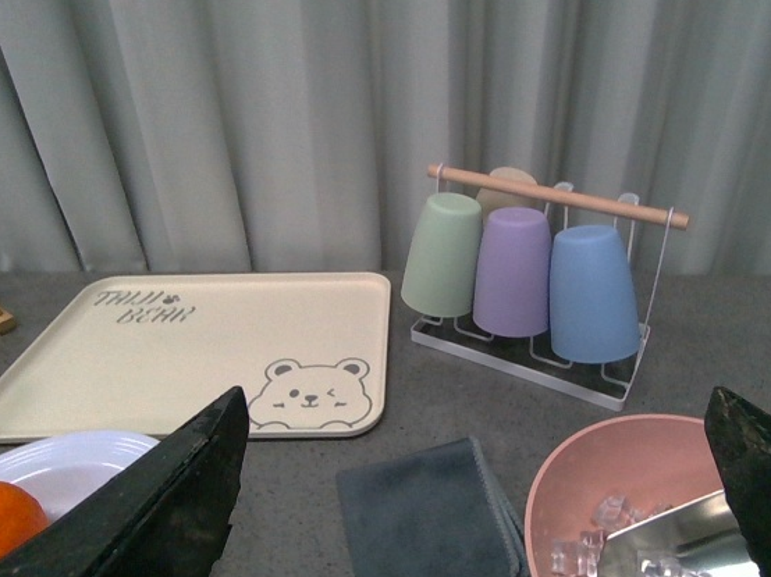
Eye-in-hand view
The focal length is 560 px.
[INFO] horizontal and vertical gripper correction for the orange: Left: 10.8 inches and down: 9.6 inches.
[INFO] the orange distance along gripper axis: 6.0 inches.
